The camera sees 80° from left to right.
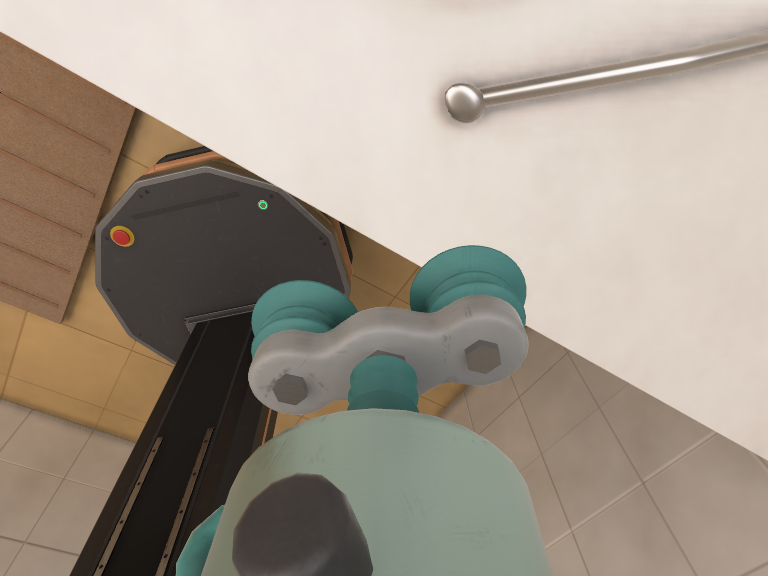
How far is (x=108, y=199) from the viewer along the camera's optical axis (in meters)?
1.18

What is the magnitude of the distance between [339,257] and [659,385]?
2.189 feet

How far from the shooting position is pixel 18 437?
1468mm

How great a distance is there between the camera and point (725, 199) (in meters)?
0.38

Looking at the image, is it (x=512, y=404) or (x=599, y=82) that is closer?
(x=599, y=82)

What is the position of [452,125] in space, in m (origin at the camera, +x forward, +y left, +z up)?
(0.342, -0.051, 0.121)

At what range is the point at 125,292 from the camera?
103.0 centimetres

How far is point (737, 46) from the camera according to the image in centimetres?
29.8

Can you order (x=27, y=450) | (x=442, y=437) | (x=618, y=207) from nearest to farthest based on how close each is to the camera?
(x=442, y=437) → (x=618, y=207) → (x=27, y=450)

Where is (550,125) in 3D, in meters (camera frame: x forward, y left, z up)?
(0.345, -0.125, 0.122)

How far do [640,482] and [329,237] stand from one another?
80.9 cm

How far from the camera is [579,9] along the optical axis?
30.5 centimetres

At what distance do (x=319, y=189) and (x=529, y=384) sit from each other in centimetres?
113.1

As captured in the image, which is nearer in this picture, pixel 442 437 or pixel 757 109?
pixel 442 437

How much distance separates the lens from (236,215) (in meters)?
0.94

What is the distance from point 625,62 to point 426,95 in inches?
5.23

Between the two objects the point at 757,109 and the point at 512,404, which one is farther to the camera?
the point at 512,404

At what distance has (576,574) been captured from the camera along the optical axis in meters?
0.95

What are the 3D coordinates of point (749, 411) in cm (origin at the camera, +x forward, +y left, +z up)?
(52.9, -42.2, -14.2)

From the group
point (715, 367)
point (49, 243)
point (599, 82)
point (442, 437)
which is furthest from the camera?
point (49, 243)

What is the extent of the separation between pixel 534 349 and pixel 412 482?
55.22 inches

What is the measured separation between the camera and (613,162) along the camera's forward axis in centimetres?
36.2

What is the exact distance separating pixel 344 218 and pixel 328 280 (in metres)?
0.66
